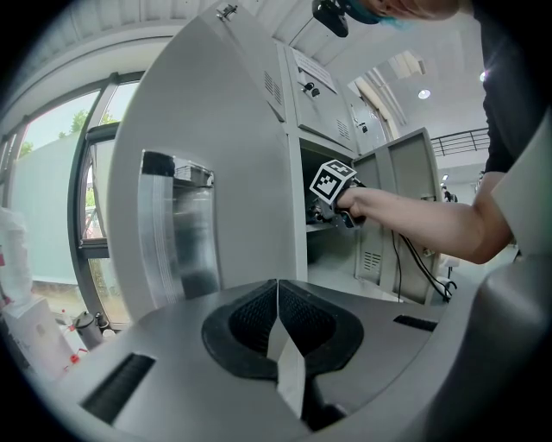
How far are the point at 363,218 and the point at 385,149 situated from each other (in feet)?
0.687

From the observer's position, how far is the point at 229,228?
3.49 inches

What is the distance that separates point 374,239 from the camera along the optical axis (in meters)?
0.358

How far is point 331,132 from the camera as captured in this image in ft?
1.084

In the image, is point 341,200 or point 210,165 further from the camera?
point 341,200

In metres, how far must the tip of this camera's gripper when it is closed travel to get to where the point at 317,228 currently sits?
0.278

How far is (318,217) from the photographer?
34.7 centimetres

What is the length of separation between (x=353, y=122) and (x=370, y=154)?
22.4 cm

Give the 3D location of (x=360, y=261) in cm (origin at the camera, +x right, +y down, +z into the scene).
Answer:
(30.3, 15.0, 41.3)

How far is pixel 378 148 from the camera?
0.953ft

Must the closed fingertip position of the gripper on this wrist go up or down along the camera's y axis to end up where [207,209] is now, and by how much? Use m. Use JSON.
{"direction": "up", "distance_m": 0.059}

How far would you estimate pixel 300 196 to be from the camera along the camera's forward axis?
27.2cm

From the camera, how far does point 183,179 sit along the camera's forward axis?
0.180 feet

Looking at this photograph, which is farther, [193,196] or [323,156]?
[323,156]

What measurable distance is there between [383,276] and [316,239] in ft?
1.120

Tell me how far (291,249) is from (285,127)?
10.38 inches

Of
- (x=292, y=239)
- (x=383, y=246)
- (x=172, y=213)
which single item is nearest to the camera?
(x=172, y=213)

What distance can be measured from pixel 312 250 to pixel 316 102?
0.626 m

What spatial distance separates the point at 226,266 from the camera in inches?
3.24

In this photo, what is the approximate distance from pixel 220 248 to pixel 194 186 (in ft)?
0.133

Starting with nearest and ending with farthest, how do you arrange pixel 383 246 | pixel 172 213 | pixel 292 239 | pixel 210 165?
1. pixel 172 213
2. pixel 210 165
3. pixel 292 239
4. pixel 383 246

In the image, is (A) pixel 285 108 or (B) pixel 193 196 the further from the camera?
(A) pixel 285 108

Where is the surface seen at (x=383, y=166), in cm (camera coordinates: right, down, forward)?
(29.6, -15.0, 28.9)

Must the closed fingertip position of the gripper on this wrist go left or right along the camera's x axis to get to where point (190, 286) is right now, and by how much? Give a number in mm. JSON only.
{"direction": "left", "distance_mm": 52}

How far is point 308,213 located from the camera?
0.346 m

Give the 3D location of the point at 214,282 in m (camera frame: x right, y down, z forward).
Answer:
(-0.038, 0.038, 0.070)

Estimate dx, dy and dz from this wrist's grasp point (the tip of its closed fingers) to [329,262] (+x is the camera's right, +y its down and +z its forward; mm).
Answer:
(229, 140, 448)
